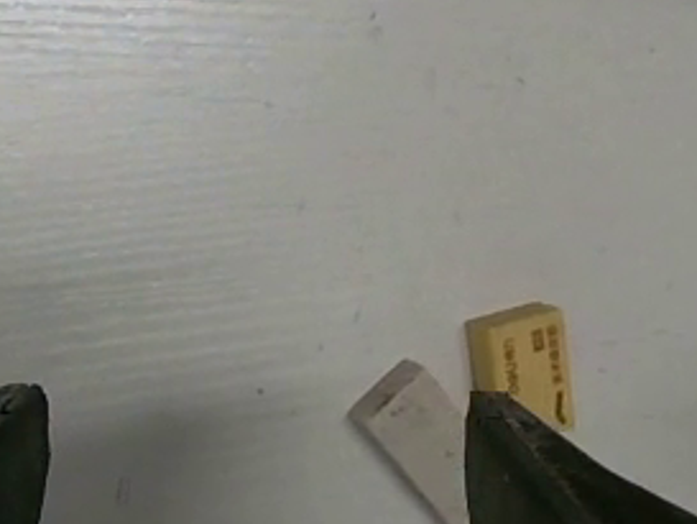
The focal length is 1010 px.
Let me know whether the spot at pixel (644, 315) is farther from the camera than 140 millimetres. Yes
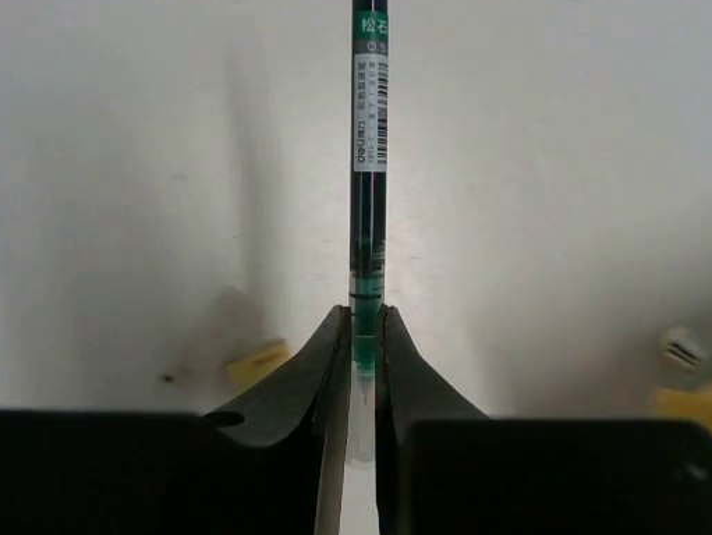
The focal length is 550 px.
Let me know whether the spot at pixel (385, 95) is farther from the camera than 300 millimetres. No
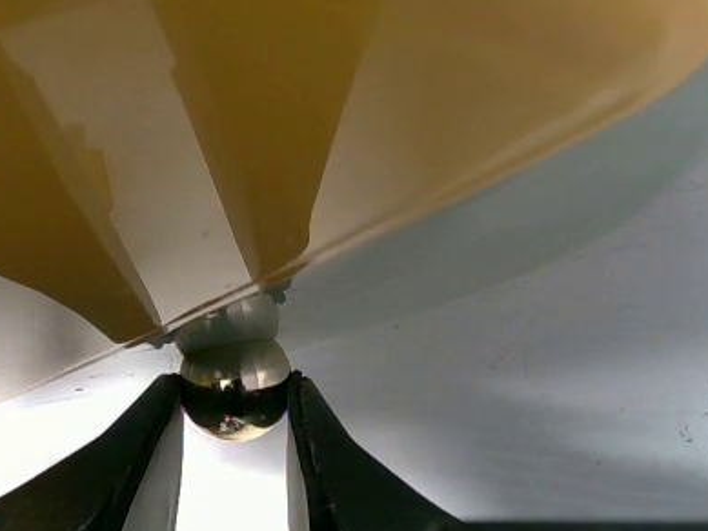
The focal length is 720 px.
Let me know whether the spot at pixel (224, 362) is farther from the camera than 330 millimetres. No
